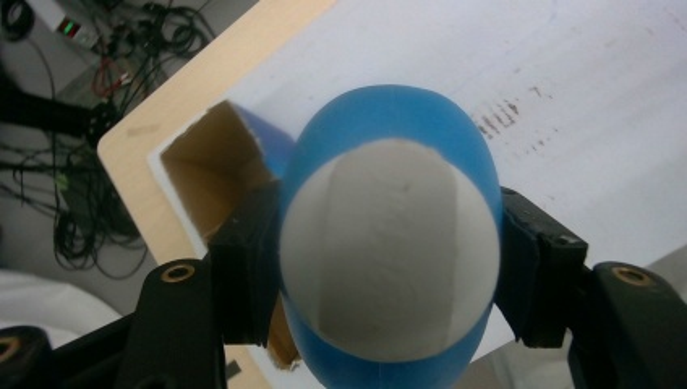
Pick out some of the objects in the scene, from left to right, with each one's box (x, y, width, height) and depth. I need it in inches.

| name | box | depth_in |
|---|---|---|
| black cable | [0, 183, 57, 34] | 57.0 |
| black cable | [53, 211, 43, 56] | 55.1 |
| black cable | [139, 2, 75, 56] | 51.4 |
| open cardboard box | [149, 100, 149, 268] | 17.1 |

